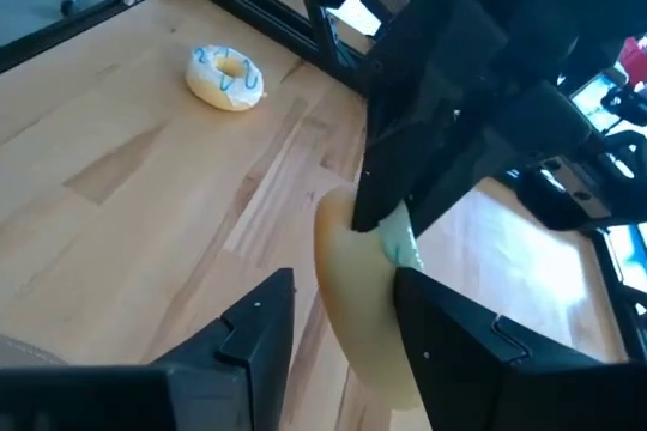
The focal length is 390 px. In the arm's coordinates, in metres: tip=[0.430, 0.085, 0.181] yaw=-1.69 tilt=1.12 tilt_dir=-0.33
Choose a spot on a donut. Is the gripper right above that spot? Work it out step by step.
Donut: at (357, 298)
Where the gripper would land: (346, 291)
Error right in the picture ≈ 0.004 m
Error up in the picture ≈ -0.001 m
Picture right, in the arm's axes = (cos(yaw), sin(yaw)) = (cos(-1.69), sin(-1.69)) = (-0.119, -0.993)
Picture up, in the arm's axes = (-sin(yaw), cos(yaw)) = (0.993, -0.119)
Move = error right × picture right + error up × picture up = 0.004 × (-0.119, -0.993) + (-0.001) × (0.993, -0.119) = (-0.001, -0.004) m
New position = tip + move = (0.430, 0.085) + (-0.001, -0.004) = (0.429, 0.081) m
Length of the move = √((-0.001)² + (-0.004)²) = 0.004 m
Lined up (within 0.02 m)? 0.004 < 0.02, so yes
